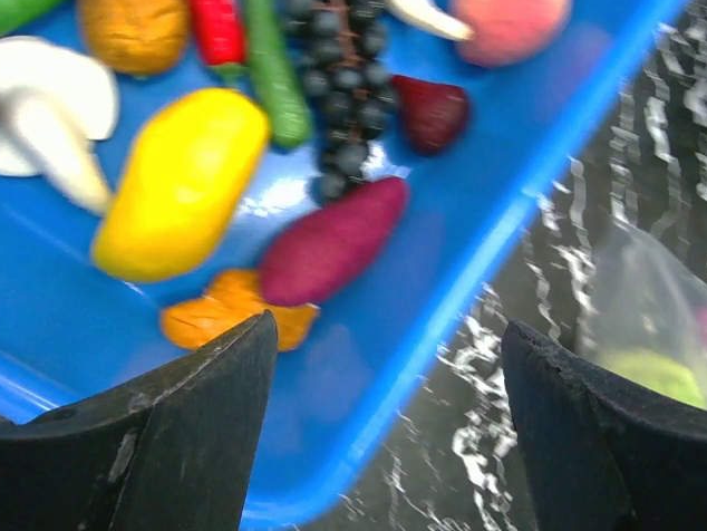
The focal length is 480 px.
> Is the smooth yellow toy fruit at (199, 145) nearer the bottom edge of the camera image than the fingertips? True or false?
False.
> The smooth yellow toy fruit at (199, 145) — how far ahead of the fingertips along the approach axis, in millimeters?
Something like 128 mm.
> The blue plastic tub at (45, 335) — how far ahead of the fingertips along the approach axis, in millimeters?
Something like 23 mm.
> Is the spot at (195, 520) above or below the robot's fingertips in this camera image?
In the camera image, the spot at (195, 520) is below the robot's fingertips.
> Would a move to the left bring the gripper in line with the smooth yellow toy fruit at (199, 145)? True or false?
True
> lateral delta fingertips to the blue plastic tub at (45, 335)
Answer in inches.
Roughly 5.6 in left for the blue plastic tub at (45, 335).
